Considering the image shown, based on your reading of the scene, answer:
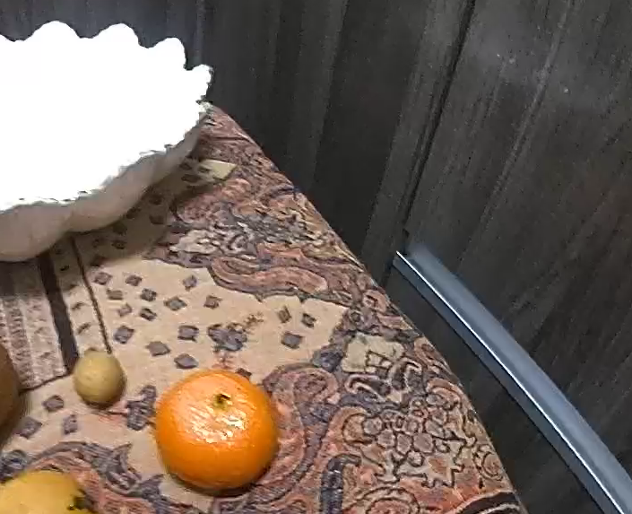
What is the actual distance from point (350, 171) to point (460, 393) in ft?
0.829

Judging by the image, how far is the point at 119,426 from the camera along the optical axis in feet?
0.708

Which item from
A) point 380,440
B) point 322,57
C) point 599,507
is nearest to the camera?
point 380,440

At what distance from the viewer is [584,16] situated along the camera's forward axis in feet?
0.856

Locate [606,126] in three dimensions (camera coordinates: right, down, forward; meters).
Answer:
(0.159, -0.078, 0.271)

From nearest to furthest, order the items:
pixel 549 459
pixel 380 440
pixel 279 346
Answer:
pixel 380 440 → pixel 279 346 → pixel 549 459

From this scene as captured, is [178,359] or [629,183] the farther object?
[629,183]

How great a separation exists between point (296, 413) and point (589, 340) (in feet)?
0.646

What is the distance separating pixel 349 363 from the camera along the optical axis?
26.1 centimetres

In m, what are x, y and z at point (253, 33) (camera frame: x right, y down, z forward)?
(-0.059, -0.233, 0.539)

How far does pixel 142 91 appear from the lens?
1.260 ft

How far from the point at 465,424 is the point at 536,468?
16.5 cm

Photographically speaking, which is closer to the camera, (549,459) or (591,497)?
(591,497)

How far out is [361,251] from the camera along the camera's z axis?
1.597ft

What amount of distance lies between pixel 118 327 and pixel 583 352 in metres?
0.273

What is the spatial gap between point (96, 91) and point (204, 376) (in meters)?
0.291

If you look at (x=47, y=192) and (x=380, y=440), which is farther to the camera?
(x=47, y=192)

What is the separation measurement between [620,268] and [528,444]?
0.155 metres

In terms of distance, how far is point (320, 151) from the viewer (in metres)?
0.498

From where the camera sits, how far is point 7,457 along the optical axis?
0.194 m

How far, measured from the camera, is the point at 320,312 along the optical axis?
28.6cm

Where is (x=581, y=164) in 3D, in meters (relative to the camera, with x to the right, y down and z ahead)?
(0.152, -0.059, 0.292)

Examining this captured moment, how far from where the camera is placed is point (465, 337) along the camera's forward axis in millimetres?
407
